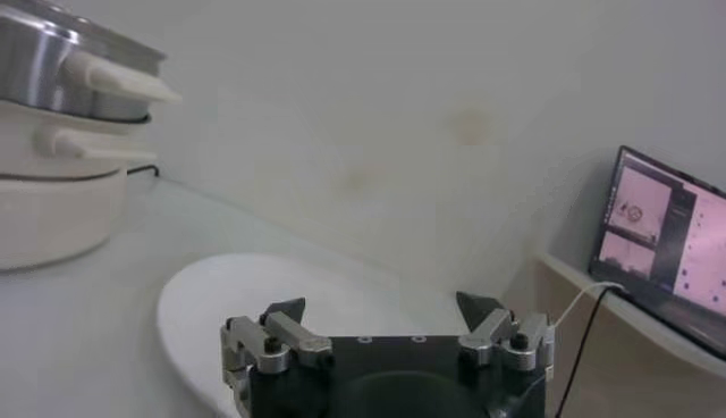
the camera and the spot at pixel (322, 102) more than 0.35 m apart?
yep
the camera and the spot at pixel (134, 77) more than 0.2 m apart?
yep
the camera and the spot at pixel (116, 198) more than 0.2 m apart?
yep
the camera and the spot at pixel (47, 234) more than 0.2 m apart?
yep
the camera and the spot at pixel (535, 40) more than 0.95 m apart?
nope
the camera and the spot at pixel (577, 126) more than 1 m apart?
nope
